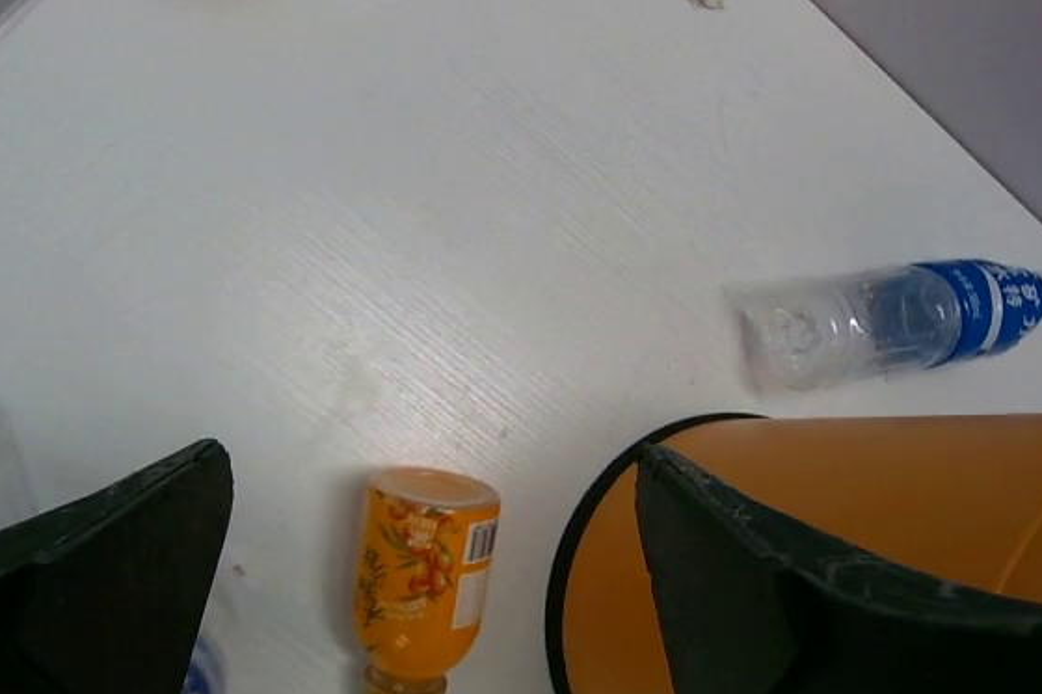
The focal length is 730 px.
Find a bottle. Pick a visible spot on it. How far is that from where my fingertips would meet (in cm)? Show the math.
Where the fingertips would meet: at (430, 459), depth ≈ 14.9 cm
Bottle: at (430, 520), depth ≈ 31.1 cm
Forward = object depth - fingertip depth = 31.1 - 14.9 = 16.2 cm
Right of the fingertips ≈ -0.6 cm
Down from the fingertips ≈ 4.4 cm
Straight-line distance = √(forward² + right² + down²) = √(16.2² + (-0.6)² + 4.4²) = 16.8 cm
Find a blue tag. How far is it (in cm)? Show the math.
Position in the image: (1001, 300)
Opposite edges: (982, 261), (999, 352)
Size in the image = √((999 - 982)² + (352 - 261)²) = 93 px
True size ≈ 5.5 cm
Distance = focal length × true size / size in the image = 730 × 5.5 / 93 = 43.2 cm
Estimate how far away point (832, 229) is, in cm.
46.2
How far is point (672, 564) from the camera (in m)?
0.123
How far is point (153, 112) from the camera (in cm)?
36.7
